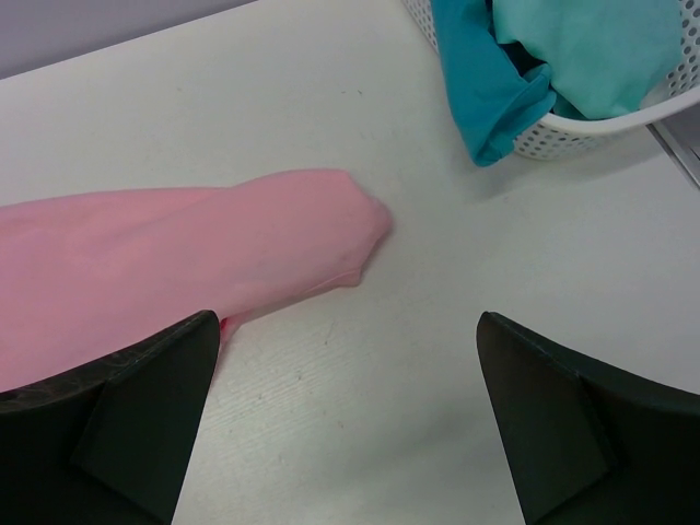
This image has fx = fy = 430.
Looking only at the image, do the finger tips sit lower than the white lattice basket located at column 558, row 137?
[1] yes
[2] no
[1] yes
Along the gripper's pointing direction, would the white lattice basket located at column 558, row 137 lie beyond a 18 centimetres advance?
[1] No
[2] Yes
[2] Yes
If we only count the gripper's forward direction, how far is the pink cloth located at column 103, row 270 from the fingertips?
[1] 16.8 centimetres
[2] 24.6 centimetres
[1] 16.8 centimetres
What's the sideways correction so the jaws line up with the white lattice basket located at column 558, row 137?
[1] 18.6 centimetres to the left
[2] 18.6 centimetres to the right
[2] 18.6 centimetres to the right
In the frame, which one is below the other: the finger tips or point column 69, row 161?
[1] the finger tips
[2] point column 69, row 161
[1] the finger tips
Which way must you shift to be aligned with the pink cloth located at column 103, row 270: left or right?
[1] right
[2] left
[2] left
